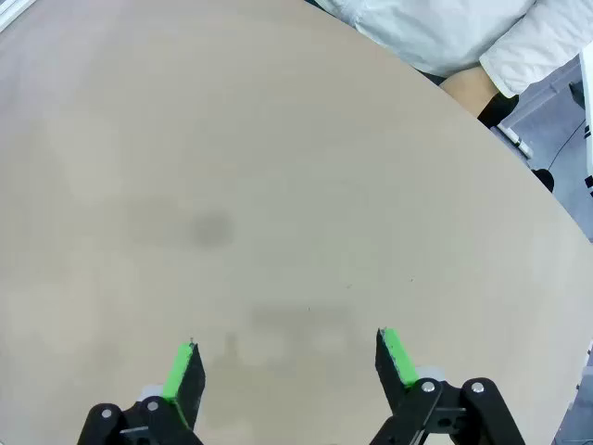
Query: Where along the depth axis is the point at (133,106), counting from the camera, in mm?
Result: Somewhere near 254 mm.
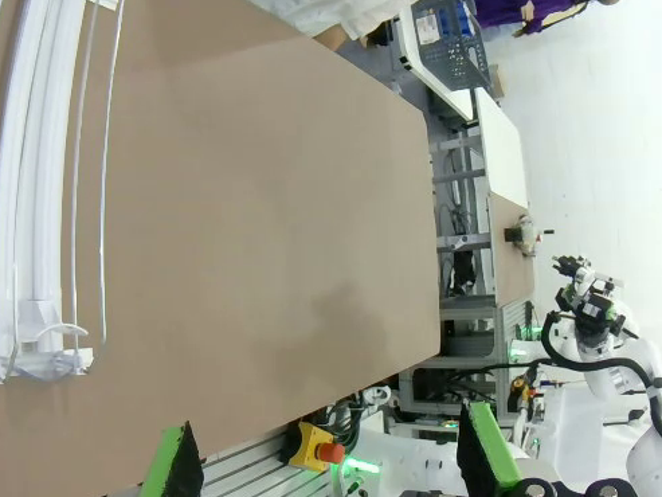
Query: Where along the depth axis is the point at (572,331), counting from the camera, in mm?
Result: Somewhere near 921 mm.
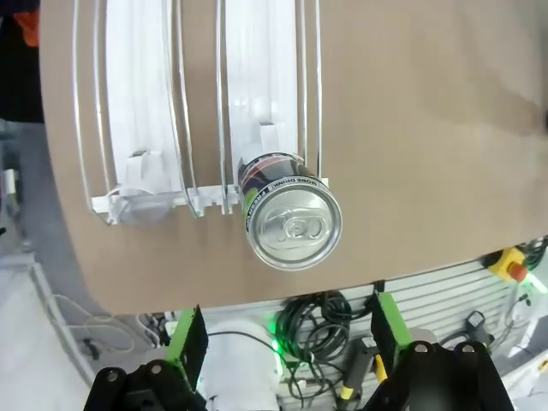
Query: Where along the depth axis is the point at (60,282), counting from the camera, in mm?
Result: Somewhere near 1251 mm.
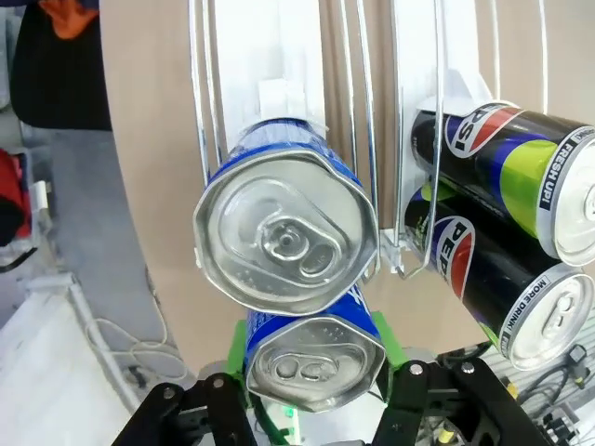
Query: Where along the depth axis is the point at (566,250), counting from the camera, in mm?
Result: Somewhere near 101 mm.
